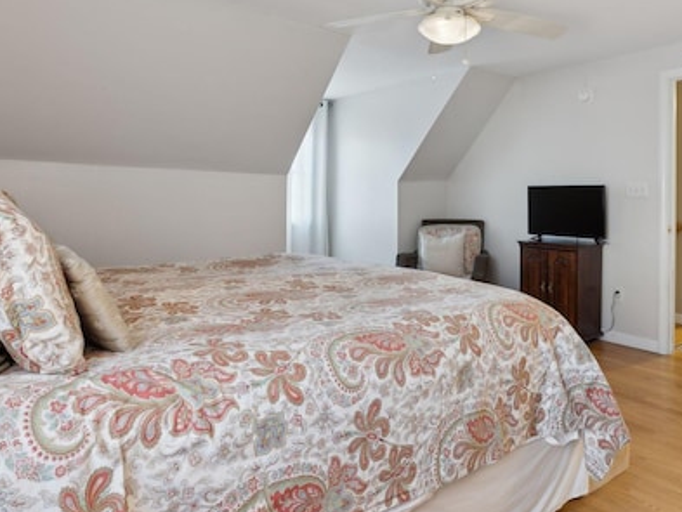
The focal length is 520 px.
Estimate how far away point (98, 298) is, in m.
1.38
